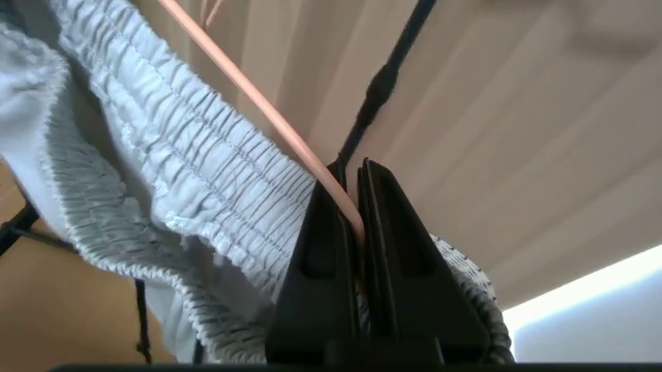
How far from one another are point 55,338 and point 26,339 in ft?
0.182

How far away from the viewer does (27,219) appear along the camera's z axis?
2.995 feet

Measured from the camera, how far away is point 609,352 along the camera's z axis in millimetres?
802

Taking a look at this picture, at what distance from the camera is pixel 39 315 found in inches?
31.90

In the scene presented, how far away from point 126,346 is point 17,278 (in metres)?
0.326

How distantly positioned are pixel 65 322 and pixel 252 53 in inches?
31.74

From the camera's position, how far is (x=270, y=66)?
743mm

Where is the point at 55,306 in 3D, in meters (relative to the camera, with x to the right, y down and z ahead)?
(-0.688, 0.300, 0.830)

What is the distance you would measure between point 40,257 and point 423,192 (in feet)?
3.414

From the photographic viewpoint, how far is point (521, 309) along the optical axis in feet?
3.413

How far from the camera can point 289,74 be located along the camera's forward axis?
2.444 feet

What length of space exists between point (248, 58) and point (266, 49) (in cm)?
5.1

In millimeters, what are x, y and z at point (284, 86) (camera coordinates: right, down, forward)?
(-99, -235, 772)

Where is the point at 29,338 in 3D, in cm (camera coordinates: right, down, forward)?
(-70.9, 35.9, 78.2)

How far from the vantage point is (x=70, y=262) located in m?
0.895

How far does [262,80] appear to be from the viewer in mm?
778

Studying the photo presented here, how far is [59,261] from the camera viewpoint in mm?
885
